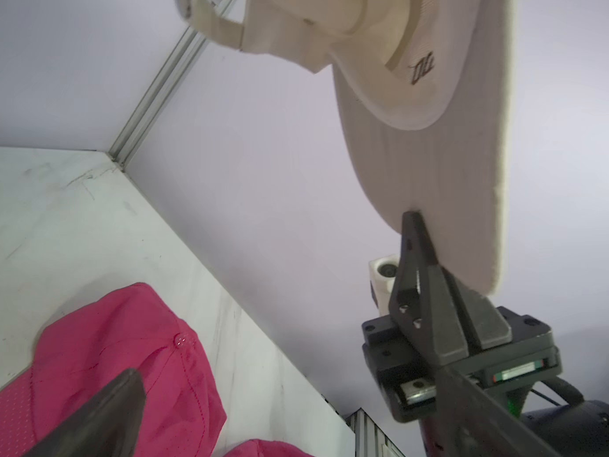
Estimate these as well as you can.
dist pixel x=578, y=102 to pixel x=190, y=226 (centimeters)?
72.1

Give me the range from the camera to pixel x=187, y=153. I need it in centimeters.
61.5

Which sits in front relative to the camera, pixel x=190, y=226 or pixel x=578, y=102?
pixel x=578, y=102

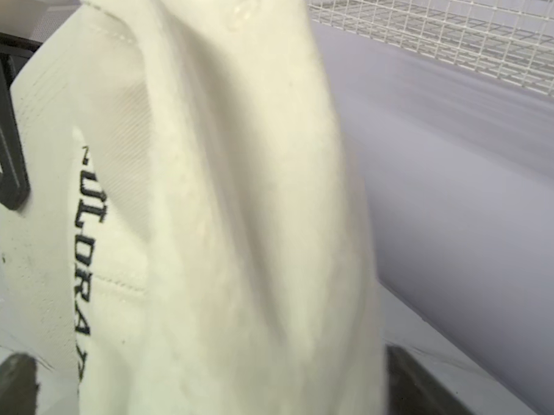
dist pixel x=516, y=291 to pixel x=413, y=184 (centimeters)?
13.7

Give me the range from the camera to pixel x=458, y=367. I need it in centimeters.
50.3

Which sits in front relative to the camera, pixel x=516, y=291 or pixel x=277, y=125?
pixel x=277, y=125

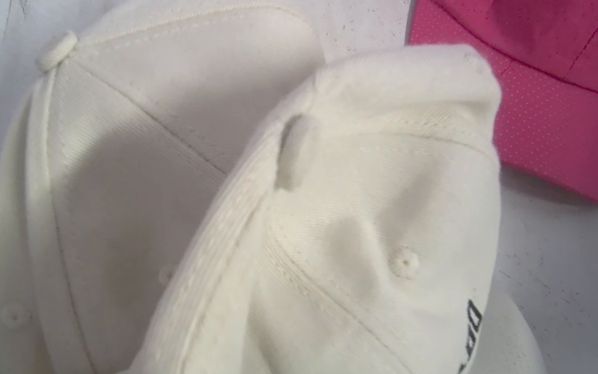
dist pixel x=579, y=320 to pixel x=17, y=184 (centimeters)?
31.3

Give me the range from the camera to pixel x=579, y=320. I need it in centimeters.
26.2

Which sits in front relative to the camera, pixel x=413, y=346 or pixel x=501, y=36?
pixel x=413, y=346

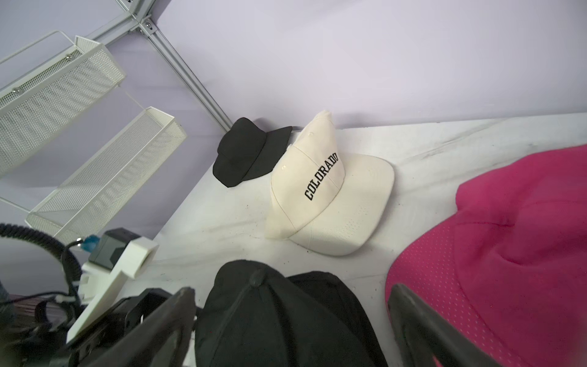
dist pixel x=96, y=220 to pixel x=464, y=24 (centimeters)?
70.1

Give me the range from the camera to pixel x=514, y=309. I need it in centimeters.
14.7

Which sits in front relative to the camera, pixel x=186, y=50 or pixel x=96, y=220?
pixel x=96, y=220

